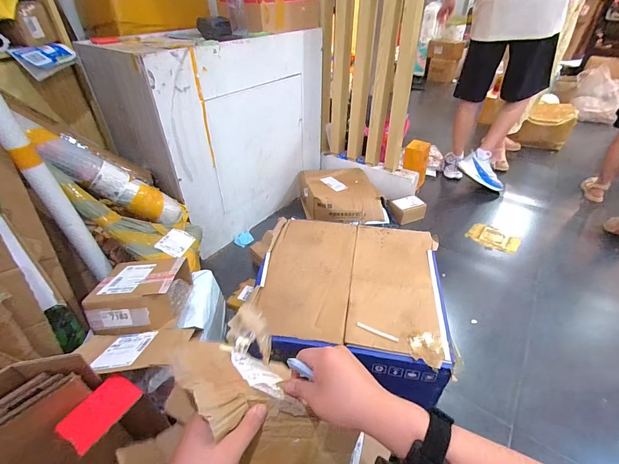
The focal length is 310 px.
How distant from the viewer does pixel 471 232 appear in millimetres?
1588

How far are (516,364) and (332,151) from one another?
4.618 ft

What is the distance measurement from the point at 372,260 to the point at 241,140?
771 mm

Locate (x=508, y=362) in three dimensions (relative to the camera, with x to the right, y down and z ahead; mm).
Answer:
(641, 422, 1014)

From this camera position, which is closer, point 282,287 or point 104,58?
point 282,287

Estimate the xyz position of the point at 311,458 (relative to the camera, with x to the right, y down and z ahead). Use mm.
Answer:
(2, 290, 402)

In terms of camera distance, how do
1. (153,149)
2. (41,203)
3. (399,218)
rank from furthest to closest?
1. (399,218)
2. (153,149)
3. (41,203)

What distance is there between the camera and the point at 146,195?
1.06 meters

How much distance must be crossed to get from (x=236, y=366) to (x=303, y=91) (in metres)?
1.40

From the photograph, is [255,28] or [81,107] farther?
[81,107]

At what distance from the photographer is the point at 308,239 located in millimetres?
1076

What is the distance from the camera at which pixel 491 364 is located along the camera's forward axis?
1.02m

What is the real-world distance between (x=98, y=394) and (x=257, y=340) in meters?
0.33

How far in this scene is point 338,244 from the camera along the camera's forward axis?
40.78 inches

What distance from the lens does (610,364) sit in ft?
3.30

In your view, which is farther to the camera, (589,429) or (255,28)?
(255,28)

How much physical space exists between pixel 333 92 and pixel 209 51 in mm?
854

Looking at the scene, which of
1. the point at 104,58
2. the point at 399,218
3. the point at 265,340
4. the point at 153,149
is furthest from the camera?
the point at 399,218

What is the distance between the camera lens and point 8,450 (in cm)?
54.3

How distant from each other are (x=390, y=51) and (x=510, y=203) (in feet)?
3.68

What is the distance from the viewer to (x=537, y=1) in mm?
1318

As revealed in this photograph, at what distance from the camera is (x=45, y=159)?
30.19 inches

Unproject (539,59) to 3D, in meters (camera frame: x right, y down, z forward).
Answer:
(1.074, -0.805, 1.471)
